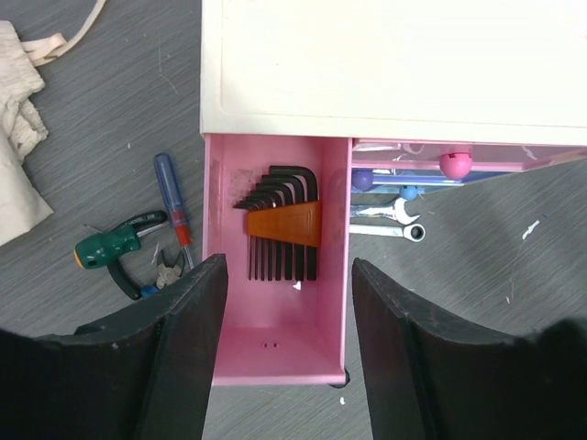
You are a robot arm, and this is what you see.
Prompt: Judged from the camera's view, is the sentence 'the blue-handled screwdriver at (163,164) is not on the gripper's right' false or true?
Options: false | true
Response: true

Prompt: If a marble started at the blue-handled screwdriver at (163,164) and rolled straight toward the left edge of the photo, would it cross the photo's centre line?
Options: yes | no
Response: no

